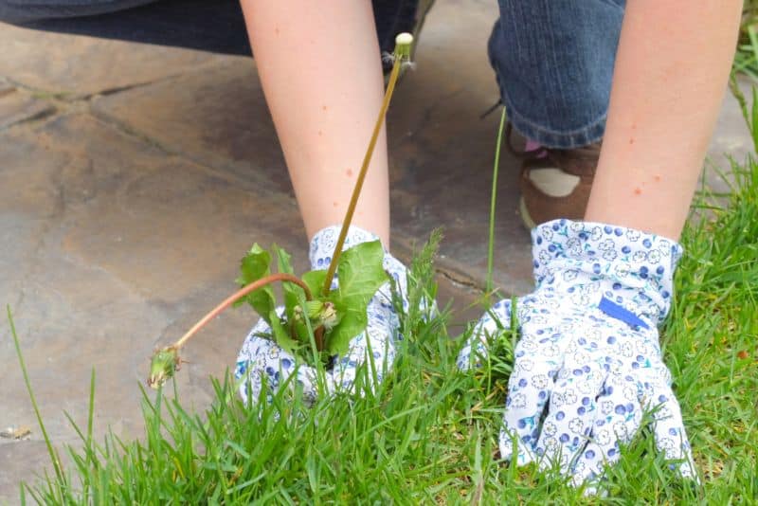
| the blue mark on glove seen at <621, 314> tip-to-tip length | 4.4 cm |
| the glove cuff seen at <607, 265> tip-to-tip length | 11.4 cm |
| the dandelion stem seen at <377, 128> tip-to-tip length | 17.7 cm |
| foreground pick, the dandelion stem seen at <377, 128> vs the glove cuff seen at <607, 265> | the dandelion stem |
